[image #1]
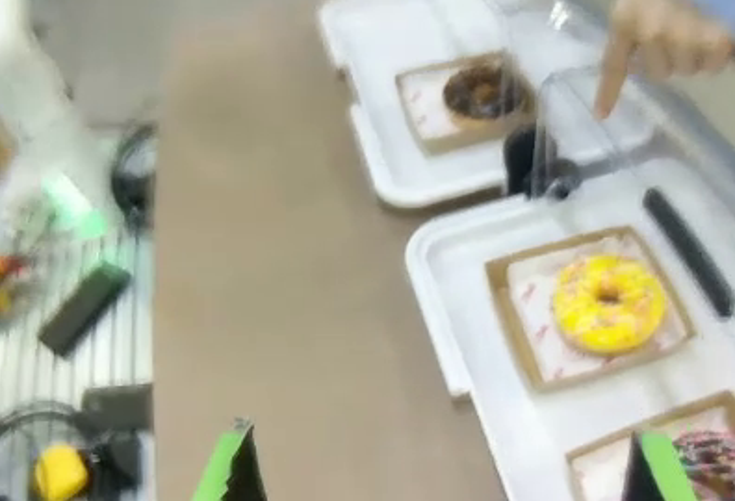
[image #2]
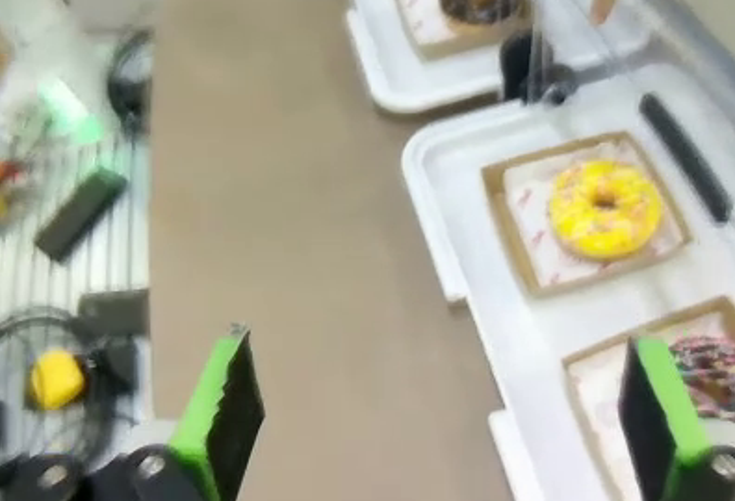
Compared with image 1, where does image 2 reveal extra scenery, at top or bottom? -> bottom
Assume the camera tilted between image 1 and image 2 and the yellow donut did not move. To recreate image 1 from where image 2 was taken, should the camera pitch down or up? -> up
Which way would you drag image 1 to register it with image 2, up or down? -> up
